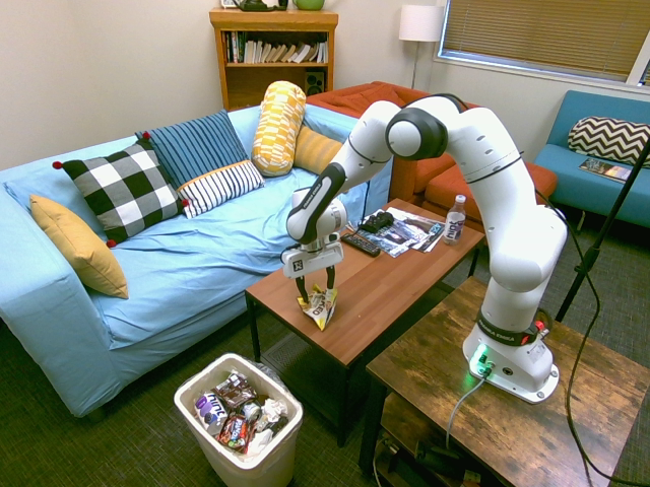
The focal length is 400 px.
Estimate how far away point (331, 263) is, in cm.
125.3
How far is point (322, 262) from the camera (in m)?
1.234
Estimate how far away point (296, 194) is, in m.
1.146
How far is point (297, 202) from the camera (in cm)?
114.7
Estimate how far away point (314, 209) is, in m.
1.001
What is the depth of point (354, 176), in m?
0.942
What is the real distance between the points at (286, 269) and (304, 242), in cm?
15.3
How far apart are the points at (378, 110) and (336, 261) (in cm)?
52.7
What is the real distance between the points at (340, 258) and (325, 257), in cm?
5.7
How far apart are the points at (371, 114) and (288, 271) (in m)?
0.515
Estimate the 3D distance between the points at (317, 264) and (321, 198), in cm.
30.1
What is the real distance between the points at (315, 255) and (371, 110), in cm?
48.7
